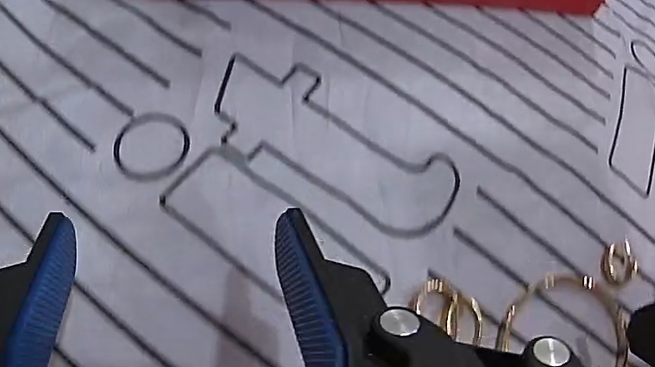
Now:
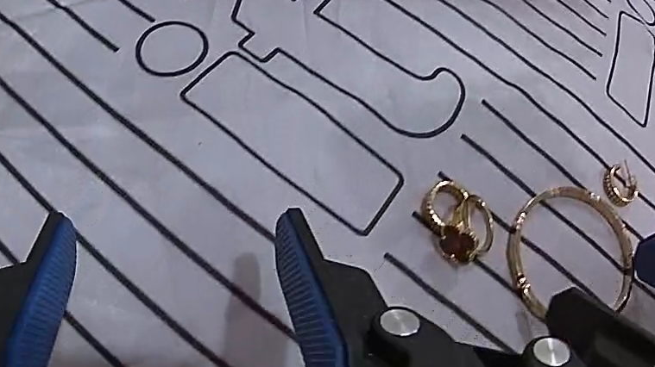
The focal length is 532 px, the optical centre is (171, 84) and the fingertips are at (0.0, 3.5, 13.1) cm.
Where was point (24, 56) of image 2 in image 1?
[0, 155]
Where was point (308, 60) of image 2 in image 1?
[294, 155]
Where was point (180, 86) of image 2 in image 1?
[160, 190]
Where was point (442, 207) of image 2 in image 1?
[430, 307]
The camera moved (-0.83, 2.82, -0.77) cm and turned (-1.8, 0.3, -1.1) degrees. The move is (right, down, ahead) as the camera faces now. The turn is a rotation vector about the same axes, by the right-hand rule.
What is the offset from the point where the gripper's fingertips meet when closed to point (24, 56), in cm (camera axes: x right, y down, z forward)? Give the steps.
In image 1: (0, 155)
Lens distortion: small
With the camera's turn undone = (0, 155) rotated by (1.8, -0.3, 1.1) degrees = (-4, 135)
Parallax in y = 135 − 56 = 79 px
Pixels from centre = 135 − 84 = 51 px
Depth = (focal length × move down − pixels from centre × move ahead) / parallax = (532 × 2.82 − 51 × (-0.77)) / 79 = (1500.24 − (-39.27)) / 79 = 1539.51 / 79 = 19.5 cm
Right of the camera ≈ -5.6 cm
Down from the camera ≈ -1.1 cm
From the fingertips = (right, down, depth) − fingertips = (-5.6, -1.1, 19.5) − (0.0, 3.5, 13.1) = (-5.6, -4.6, 6.4) cm
Would the fingertips close on that exact spot? no
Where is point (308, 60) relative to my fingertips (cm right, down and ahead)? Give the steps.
In image 1: (294, 155)
Lens distortion: small
With the camera's turn undone = (294, 155) rotated by (1.8, -0.3, 1.1) degrees = (289, 140)
Parallax in y = 140 − 60 = 80 px
Pixels from centre = 140 − 84 = 56 px
Depth = (focal length × move down − pixels from centre × move ahead) / parallax = (532 × 2.82 − 56 × (-0.77)) / 80 = (1500.24 − (-43.12)) / 80 = 1543.36 / 80 = 19.3 cm
Right of the camera ≈ 5.1 cm
Down from the camera ≈ -0.9 cm
From the fingertips = (right, down, depth) − fingertips = (5.1, -0.9, 19.3) − (0.0, 3.5, 13.1) = (5.1, -4.4, 6.2) cm
Would the fingertips close on that exact spot? no
